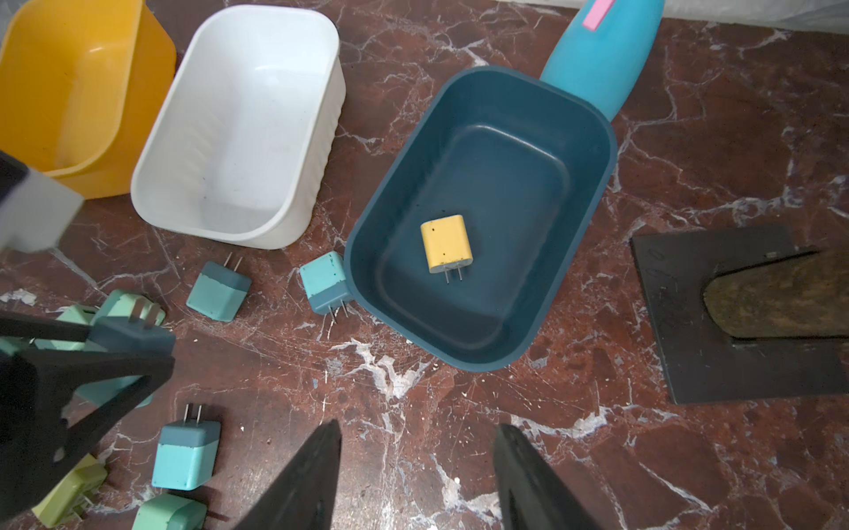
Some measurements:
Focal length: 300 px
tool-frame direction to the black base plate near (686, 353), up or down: Down.
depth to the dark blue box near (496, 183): 31.9 cm.
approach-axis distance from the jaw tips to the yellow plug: 19.6 cm.
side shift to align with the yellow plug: Right by 2.8 cm.
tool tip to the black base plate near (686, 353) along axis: 14.6 cm.
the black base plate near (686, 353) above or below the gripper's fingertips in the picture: Above.
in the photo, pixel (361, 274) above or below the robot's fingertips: Above.
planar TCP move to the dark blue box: Right by 8.5 cm, then up by 2.0 cm.
